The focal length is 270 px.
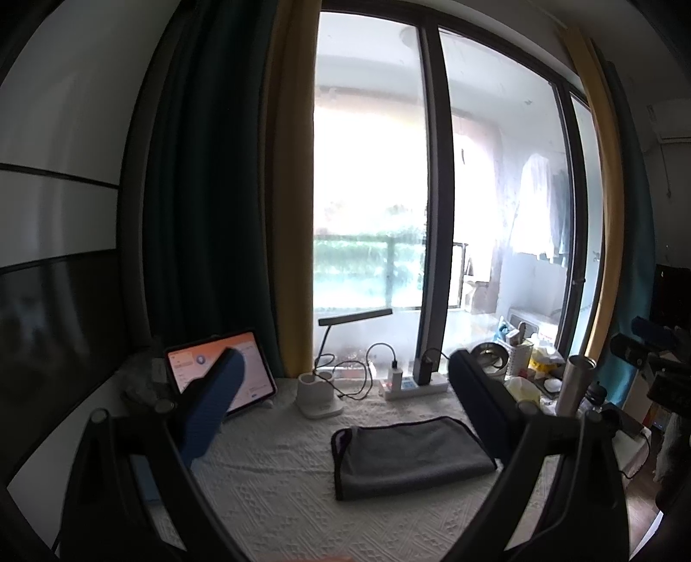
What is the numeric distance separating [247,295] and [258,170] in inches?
11.47

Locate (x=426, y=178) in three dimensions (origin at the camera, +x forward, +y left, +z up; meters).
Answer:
(0.780, -0.270, 0.327)

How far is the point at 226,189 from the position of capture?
526 millimetres

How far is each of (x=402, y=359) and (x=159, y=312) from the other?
2.532 ft

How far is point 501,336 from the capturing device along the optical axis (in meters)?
0.698

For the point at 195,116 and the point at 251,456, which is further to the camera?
the point at 195,116

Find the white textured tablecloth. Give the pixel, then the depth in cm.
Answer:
(277, 489), 32.8 cm

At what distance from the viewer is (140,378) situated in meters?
0.383

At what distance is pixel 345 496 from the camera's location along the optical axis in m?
0.318

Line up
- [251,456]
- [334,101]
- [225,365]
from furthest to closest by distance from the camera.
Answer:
[334,101] → [251,456] → [225,365]

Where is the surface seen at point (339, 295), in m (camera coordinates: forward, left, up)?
(0.792, 0.009, -0.048)

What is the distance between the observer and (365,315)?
47.3 cm

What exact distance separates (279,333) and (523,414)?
636 mm

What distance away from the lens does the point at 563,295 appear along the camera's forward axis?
1.000 m

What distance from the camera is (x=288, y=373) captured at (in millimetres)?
689

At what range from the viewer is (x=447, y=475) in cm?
34.0

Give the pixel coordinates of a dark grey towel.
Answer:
[410, 454]

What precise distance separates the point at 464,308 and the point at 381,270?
1.146ft

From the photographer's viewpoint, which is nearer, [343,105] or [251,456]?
[251,456]
